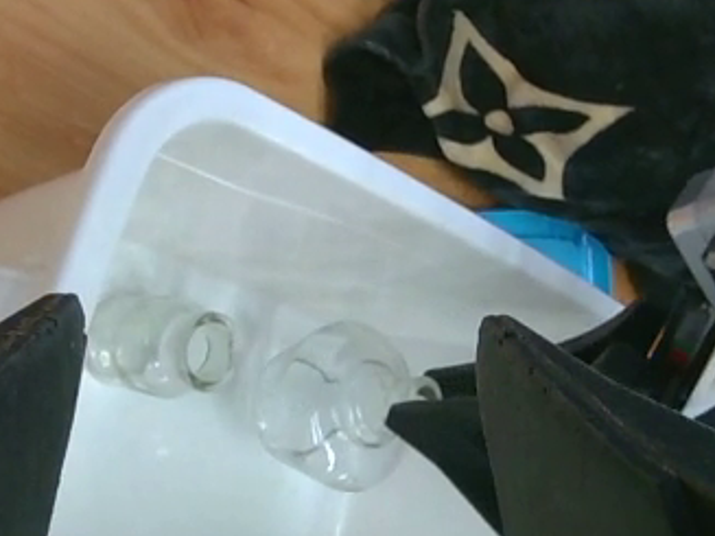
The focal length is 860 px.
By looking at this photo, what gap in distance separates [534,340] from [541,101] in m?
0.431

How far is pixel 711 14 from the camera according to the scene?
465 mm

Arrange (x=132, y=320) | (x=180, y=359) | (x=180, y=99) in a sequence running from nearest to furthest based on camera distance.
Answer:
(x=180, y=99) < (x=180, y=359) < (x=132, y=320)

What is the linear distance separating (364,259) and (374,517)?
8.24 inches

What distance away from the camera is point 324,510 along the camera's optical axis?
1.735ft

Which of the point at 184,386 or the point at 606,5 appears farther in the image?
the point at 606,5

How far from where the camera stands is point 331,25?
1.772 feet

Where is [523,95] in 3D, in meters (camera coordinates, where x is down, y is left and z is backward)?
(-0.109, -0.103, -0.542)

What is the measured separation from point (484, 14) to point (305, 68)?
119 millimetres

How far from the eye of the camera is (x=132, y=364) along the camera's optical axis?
15.13 inches

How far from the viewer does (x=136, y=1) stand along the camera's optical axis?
43.8 centimetres

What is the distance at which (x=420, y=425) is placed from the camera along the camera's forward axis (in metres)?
0.364

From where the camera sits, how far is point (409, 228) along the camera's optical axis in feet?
1.109

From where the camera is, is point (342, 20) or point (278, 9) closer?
point (278, 9)

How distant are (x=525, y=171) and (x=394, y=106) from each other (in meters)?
0.103

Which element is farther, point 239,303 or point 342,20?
point 342,20

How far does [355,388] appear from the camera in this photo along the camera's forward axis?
0.392 metres

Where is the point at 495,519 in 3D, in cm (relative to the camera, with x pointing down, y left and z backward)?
(10.0, -5.4, -35.1)

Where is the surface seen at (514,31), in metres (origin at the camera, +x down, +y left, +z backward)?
(-0.146, -0.096, -0.529)

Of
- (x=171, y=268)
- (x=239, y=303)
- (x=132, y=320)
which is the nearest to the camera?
(x=132, y=320)

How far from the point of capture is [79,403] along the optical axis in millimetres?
412

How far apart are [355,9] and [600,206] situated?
21.2 centimetres

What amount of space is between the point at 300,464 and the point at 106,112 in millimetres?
200
